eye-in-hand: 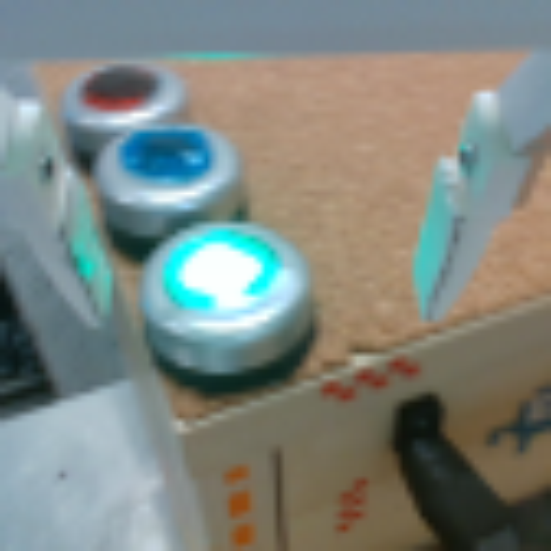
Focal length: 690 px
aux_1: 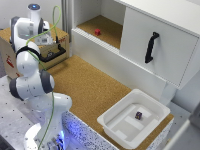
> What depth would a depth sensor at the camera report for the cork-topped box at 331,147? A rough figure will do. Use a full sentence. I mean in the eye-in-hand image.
The scene depth at the cork-topped box at 331,147 is 15 inches.
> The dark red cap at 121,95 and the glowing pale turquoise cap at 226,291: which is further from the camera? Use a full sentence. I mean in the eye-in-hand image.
Of the dark red cap at 121,95 and the glowing pale turquoise cap at 226,291, the camera is farther from the dark red cap.
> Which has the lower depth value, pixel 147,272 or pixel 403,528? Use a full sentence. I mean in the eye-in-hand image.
Of pixel 403,528 and pixel 147,272, the one nearer the lens is pixel 147,272.
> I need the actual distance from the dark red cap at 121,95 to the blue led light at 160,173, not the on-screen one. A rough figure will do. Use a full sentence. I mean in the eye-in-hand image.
The straight-line distance between the dark red cap at 121,95 and the blue led light at 160,173 is 3 inches.
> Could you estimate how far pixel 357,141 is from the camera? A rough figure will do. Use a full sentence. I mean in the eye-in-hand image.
The image puts pixel 357,141 at a depth of 15 inches.
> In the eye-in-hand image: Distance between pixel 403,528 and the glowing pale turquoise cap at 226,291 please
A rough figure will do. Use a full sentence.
As the crow flies, pixel 403,528 to the glowing pale turquoise cap at 226,291 is 9 inches.
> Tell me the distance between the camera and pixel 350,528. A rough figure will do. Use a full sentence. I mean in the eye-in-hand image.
The range from the camera to pixel 350,528 is 15 inches.
